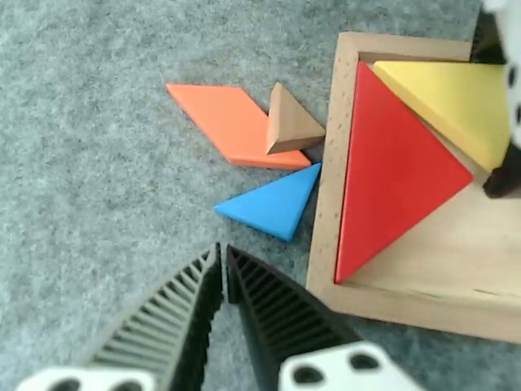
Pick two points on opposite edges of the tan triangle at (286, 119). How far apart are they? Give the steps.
Physical span ~ 2.1 cm
Endpoints: (267, 118), (316, 121)
Span in pixels = sqrt((316 - 267)**2 + (121 - 118)**2) = 49 px
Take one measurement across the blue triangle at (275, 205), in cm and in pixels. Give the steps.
Physical span ~ 2.5 cm
Endpoints: (267, 184), (290, 240)
Span in pixels = sqrt((290 - 267)**2 + (240 - 184)**2) = 61 px
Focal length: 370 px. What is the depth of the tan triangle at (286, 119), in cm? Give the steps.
Depth = focal length * physical span / span in pixels = 370 * 2.1 / 49 = 15.9 cm
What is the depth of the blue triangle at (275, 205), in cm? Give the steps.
Depth = focal length * physical span / span in pixels = 370 * 2.5 / 61 = 15.2 cm
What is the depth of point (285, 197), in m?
0.148
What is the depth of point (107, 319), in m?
0.150
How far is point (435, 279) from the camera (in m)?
0.143
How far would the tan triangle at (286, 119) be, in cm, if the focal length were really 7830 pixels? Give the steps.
Depth = focal length * physical span / span in pixels = 7830 * 2.1 / 49 = 335.6 cm
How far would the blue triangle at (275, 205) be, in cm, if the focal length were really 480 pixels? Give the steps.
Depth = focal length * physical span / span in pixels = 480 * 2.5 / 61 = 19.7 cm
